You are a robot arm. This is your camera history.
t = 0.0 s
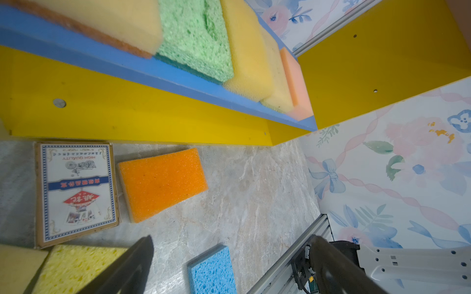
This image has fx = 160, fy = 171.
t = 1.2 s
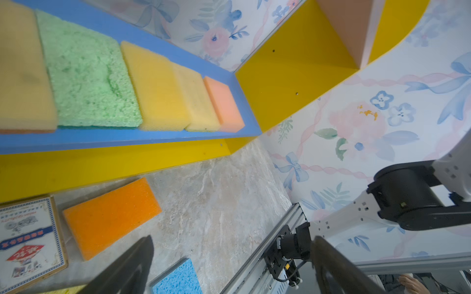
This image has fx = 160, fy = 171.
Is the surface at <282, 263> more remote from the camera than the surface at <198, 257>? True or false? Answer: true
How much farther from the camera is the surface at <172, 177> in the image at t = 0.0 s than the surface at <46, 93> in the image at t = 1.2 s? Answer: 4.0 inches
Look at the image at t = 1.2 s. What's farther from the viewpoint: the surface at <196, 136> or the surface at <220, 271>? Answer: the surface at <220, 271>
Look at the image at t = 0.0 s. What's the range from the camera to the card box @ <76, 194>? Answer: 6.3 inches
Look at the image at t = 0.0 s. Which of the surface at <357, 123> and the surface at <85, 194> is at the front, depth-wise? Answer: the surface at <85, 194>
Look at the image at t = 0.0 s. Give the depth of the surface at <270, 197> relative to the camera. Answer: 17.4 inches
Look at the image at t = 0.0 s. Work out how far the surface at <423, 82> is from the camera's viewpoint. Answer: 12.0 inches
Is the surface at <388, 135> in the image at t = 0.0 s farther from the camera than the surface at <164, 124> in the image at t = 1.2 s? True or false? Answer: true
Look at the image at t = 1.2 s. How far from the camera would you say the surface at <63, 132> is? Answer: 5.9 inches
